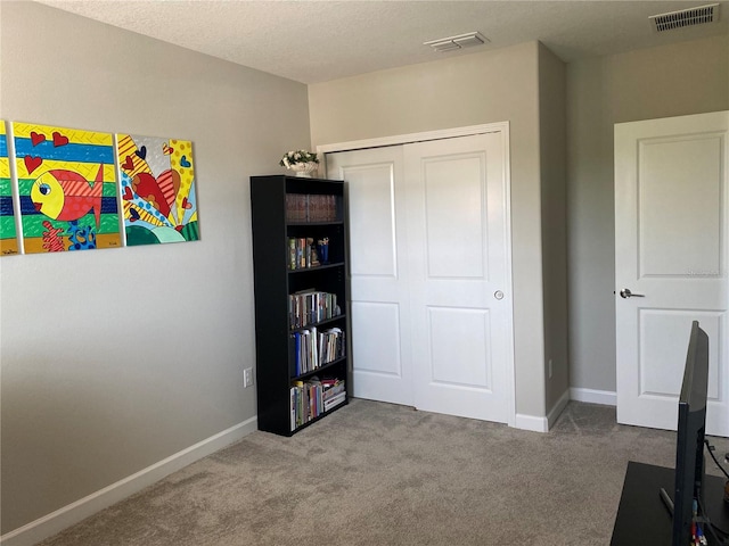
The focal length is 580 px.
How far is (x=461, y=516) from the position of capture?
277cm

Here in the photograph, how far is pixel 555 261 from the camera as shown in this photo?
4.07 meters

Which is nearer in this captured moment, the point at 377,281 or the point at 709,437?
the point at 709,437

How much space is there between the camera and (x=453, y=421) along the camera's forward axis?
4.04 metres

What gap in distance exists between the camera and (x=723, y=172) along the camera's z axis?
11.4 ft

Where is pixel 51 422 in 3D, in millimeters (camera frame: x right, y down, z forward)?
(-1487, 712, 2781)

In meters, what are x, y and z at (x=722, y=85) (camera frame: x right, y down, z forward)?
(2.29, -1.20, 3.73)

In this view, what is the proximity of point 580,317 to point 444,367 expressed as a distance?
3.62ft

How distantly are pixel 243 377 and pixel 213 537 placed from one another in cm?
135

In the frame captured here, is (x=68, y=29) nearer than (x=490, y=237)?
Yes

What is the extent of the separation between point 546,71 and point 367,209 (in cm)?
156

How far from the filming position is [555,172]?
402 cm

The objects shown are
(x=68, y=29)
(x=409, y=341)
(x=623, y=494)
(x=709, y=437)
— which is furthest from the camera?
(x=409, y=341)

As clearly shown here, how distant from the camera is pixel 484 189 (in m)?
3.90

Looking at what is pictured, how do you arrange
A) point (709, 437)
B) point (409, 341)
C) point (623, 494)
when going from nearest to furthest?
point (623, 494) → point (709, 437) → point (409, 341)

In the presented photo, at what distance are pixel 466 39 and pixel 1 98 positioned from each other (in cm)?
249

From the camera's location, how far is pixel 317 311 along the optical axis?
420 cm

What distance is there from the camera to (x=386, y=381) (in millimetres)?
4488

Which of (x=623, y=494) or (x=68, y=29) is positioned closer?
(x=623, y=494)

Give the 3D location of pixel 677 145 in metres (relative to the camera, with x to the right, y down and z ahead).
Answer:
(1.90, -0.78, 3.56)

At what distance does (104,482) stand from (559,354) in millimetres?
3029

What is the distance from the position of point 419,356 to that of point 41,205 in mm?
2635

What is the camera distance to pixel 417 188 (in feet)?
13.6
